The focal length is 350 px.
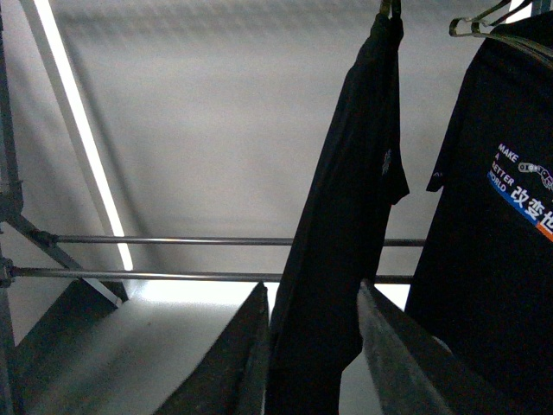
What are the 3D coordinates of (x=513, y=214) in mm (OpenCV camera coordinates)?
(420, 5, 605)

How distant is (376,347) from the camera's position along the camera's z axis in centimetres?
8.0

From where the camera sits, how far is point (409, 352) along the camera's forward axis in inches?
2.73

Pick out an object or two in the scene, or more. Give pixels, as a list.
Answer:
- edge-on shirt [346,217]

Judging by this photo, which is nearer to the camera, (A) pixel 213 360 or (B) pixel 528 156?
(A) pixel 213 360

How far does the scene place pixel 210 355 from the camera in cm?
6.9

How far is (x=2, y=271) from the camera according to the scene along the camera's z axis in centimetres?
102.7

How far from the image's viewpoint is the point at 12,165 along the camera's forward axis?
3.499 feet

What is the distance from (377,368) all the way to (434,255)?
31.76 inches

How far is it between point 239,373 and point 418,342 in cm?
3.8

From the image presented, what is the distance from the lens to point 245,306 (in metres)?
0.087

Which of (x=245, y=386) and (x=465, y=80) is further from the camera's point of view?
(x=465, y=80)

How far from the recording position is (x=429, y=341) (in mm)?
72

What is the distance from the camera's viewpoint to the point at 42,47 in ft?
3.862

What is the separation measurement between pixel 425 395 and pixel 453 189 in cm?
75.2

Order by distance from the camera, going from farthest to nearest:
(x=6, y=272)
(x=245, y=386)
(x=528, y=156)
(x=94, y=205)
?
1. (x=94, y=205)
2. (x=6, y=272)
3. (x=528, y=156)
4. (x=245, y=386)

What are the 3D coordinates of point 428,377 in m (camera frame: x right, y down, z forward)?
(0.028, 0.031, 0.063)

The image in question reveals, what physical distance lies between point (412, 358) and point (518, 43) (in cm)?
59.2
